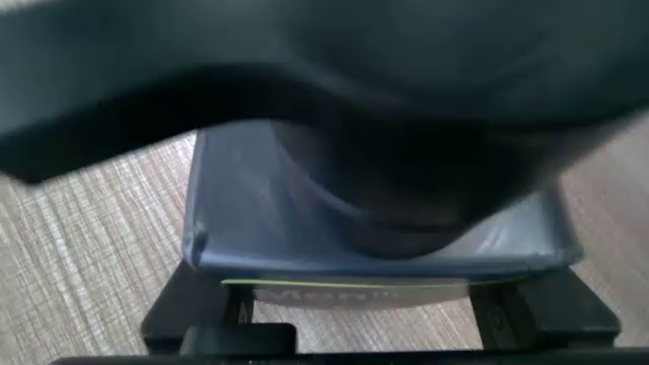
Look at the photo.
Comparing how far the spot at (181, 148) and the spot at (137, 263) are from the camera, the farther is the spot at (181, 148).
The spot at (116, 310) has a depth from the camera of 12 cm.
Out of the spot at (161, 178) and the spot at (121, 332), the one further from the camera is the spot at (161, 178).
